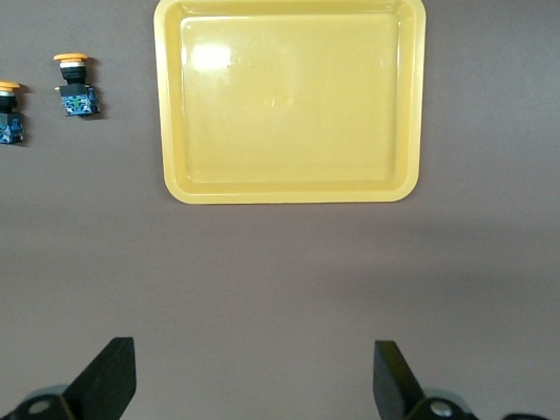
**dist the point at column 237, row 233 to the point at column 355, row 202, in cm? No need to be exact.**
It's about 17 centimetres.

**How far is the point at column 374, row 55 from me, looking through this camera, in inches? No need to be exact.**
Roughly 21 inches from the viewpoint.

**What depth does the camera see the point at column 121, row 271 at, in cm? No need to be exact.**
Approximately 59 centimetres.

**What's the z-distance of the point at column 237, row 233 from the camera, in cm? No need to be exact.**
Close to 58 centimetres.

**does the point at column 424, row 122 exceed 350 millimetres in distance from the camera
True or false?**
True

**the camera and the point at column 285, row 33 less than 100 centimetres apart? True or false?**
True

